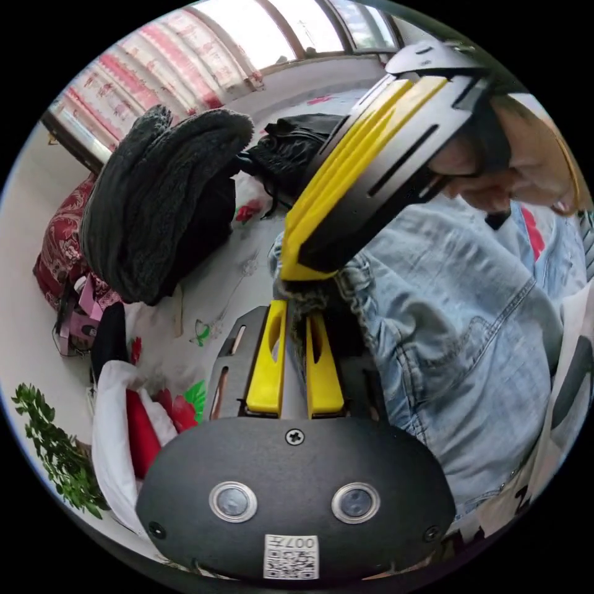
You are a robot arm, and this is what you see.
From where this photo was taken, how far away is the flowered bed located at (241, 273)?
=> 0.250 m
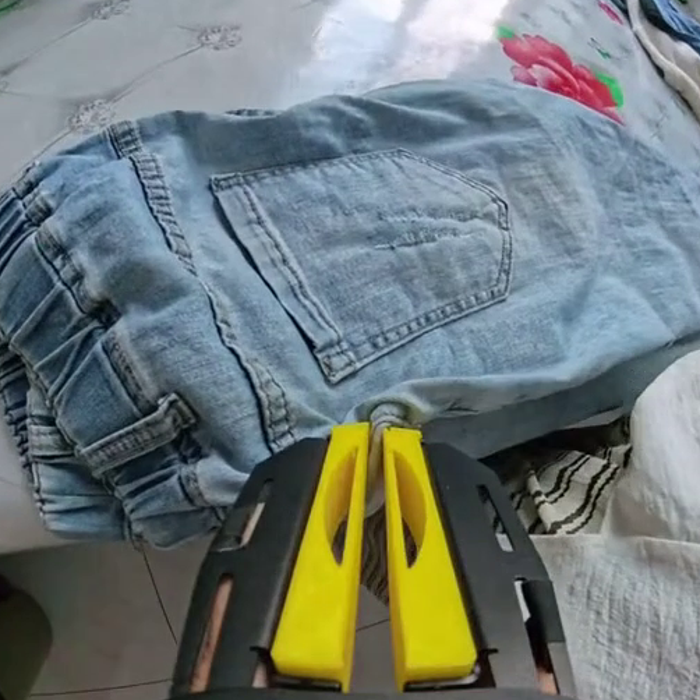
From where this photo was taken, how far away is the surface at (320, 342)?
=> 0.170 m
